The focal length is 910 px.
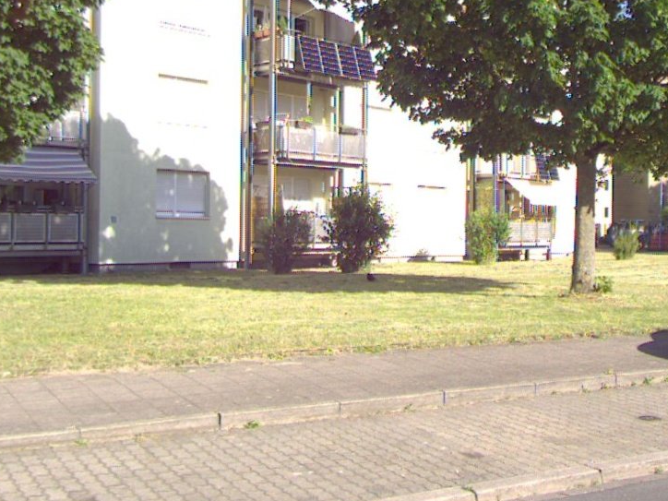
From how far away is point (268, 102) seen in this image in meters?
28.5

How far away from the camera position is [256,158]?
2950cm

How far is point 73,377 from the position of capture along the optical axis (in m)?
7.83

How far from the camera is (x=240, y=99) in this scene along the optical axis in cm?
2948

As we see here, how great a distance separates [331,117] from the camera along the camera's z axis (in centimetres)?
3255

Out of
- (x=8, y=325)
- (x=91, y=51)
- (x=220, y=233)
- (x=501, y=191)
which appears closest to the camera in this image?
(x=8, y=325)

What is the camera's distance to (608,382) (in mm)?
8631

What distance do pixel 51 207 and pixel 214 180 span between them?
5.78 meters

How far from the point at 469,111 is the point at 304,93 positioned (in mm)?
17580

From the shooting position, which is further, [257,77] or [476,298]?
[257,77]

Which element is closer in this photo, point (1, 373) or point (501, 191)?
point (1, 373)

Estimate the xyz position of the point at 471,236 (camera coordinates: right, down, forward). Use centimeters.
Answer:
(519, -52, 3435)

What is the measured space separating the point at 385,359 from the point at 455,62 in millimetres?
9661

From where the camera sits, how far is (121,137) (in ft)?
86.6

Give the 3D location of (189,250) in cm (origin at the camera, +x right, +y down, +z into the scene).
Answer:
(-446, -2, 2821)

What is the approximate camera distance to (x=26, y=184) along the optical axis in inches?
1048

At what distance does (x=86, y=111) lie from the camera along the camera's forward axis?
25.9 meters

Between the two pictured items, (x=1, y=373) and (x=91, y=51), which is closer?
(x=1, y=373)

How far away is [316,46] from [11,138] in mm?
18378

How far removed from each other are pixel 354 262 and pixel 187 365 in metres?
16.8

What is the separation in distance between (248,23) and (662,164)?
52.6ft

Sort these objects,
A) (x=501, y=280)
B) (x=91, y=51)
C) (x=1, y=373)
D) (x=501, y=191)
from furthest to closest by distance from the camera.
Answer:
(x=501, y=191)
(x=501, y=280)
(x=91, y=51)
(x=1, y=373)

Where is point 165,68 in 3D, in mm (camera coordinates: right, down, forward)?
(-5070, -5298, 27365)
